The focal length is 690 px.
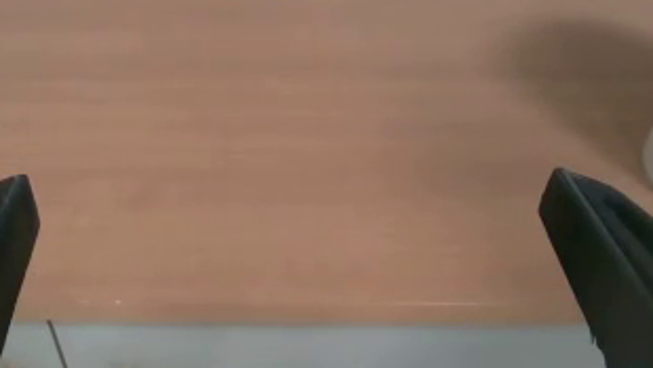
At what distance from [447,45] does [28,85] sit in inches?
14.36

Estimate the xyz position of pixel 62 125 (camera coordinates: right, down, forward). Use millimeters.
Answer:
(-202, -46, 506)

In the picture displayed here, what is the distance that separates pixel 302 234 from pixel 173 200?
90mm

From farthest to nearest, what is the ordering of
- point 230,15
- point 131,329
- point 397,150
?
point 230,15, point 397,150, point 131,329

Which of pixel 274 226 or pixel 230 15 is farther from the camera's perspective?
pixel 230 15

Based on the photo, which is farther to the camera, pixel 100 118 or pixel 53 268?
pixel 100 118

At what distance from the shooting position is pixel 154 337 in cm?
39.0

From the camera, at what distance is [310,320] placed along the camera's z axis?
390mm

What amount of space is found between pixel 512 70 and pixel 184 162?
29.7 cm

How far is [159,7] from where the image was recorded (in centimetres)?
66.1

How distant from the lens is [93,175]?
0.464 m

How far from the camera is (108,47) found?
59.7cm

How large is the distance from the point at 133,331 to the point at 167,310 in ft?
0.080

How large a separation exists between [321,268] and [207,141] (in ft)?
0.480

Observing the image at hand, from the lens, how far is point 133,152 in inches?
19.17

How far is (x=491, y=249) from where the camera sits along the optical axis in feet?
1.441

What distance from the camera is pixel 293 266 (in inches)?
16.32

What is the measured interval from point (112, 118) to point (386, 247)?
23.6 centimetres

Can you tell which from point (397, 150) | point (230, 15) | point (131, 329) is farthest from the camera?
point (230, 15)

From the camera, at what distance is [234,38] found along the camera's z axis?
622 millimetres

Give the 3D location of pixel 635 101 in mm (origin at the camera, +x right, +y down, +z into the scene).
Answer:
(242, -64, 578)

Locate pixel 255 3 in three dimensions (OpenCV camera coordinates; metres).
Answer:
(-0.071, -0.178, 0.679)

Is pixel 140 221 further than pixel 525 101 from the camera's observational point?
No
